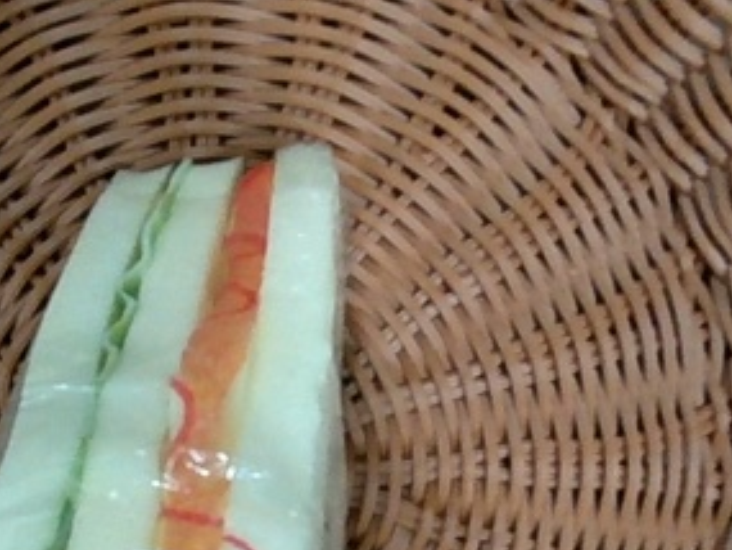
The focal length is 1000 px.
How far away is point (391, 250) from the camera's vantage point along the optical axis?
0.692 feet

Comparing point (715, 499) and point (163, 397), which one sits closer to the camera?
point (163, 397)

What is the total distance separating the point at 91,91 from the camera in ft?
0.684

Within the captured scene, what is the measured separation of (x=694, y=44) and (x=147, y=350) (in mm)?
115

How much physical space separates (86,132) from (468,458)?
0.105 metres

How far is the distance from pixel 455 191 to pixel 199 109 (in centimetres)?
5.5

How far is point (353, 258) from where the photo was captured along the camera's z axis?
0.209 meters

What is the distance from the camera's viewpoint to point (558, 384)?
20.9 centimetres

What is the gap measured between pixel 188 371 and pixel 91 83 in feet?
0.271

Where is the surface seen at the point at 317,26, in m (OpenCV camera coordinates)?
(-0.010, -0.050, 0.210)

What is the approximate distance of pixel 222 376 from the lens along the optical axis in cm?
15.5

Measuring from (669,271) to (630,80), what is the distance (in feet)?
0.129

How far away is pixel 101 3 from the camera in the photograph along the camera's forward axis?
21.0cm

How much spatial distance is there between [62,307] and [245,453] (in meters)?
0.048

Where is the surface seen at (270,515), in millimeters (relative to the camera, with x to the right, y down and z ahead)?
(-14, 35, 141)

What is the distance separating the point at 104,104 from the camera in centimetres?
21.0

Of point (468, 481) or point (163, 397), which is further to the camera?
point (468, 481)

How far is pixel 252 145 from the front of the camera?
0.210 metres

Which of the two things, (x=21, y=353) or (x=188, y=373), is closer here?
(x=188, y=373)

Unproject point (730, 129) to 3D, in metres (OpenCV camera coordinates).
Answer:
(0.069, -0.027, 0.198)

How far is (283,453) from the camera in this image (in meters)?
0.148
